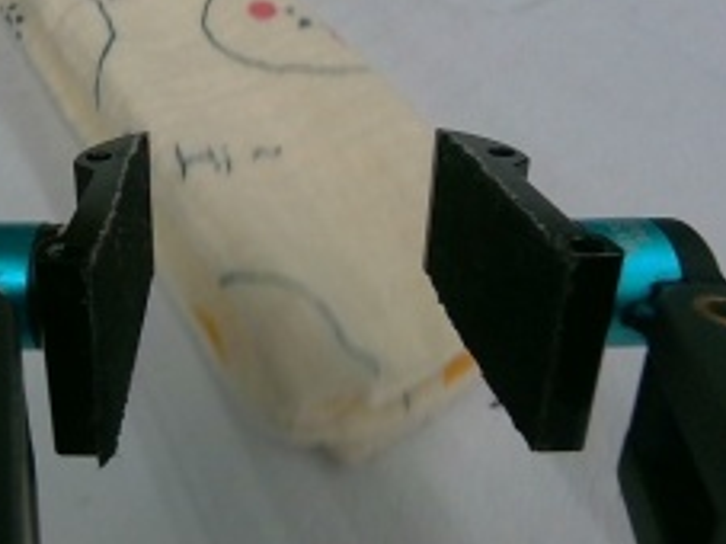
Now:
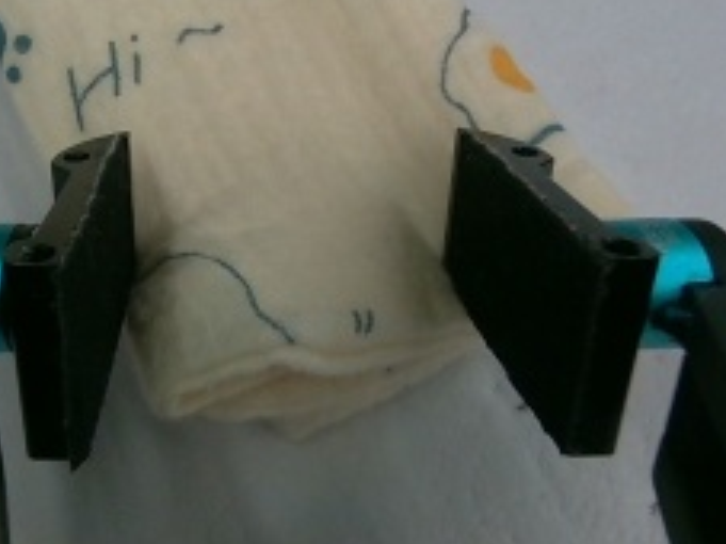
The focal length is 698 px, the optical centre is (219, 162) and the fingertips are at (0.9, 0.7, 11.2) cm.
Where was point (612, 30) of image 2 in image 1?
[557, 138]
